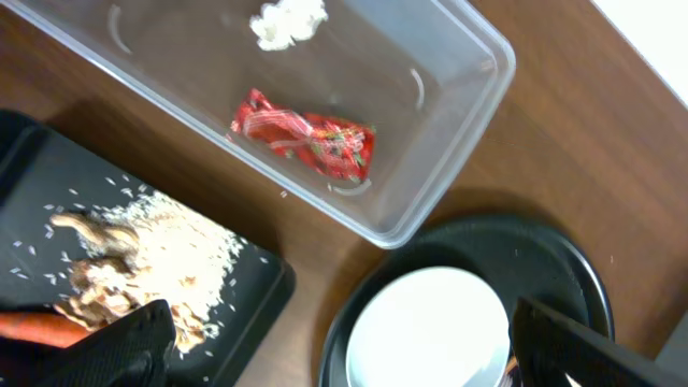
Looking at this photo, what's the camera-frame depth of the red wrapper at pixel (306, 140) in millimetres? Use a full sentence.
Looking through the camera, the red wrapper at pixel (306, 140) is about 331 millimeters away.
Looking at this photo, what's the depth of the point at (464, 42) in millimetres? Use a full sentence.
The estimated depth of the point at (464, 42) from the camera is 284 millimeters.
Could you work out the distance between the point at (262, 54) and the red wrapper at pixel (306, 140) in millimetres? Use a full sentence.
Measured in 3D, the distance from the point at (262, 54) to the red wrapper at pixel (306, 140) is 89 millimeters.
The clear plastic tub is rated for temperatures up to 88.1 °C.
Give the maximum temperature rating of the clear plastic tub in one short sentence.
The clear plastic tub is rated up to 88.1 °C.
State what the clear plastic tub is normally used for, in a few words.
Holding or storing things.
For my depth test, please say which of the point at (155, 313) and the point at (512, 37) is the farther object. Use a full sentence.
Looking at the point at (155, 313) and the point at (512, 37), the one further back is the point at (512, 37).
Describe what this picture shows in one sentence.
A clear plastic tub holding a crumpled red wrapper and a white scrap sits near a black tray with food scraps and a dark round dish with a white round item in it, with dark gripper parts at the bottom edge.
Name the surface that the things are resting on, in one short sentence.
They are on a brown wooden surface.
